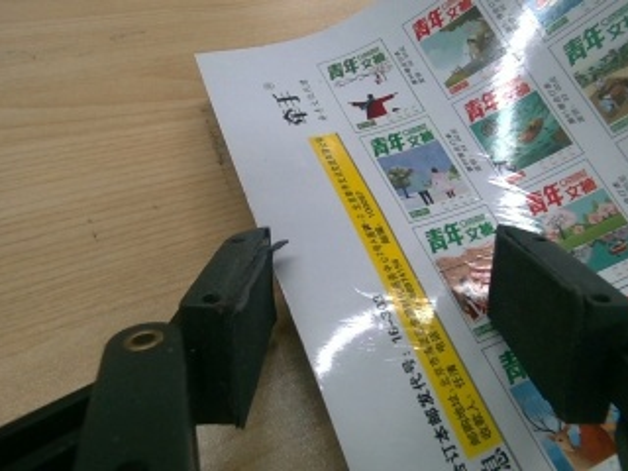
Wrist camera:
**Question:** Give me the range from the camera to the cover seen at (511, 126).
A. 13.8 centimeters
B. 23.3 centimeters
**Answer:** A. 13.8 centimeters

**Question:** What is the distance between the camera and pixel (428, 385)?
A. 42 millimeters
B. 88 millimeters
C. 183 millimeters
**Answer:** B. 88 millimeters

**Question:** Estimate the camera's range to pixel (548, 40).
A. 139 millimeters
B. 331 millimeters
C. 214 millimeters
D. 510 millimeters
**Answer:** A. 139 millimeters

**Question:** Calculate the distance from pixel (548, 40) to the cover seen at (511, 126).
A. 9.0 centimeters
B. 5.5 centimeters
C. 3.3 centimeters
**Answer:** C. 3.3 centimeters

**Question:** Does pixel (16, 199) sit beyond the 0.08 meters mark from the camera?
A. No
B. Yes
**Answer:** B. Yes

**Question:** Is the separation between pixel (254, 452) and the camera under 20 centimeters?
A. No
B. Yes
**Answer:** B. Yes

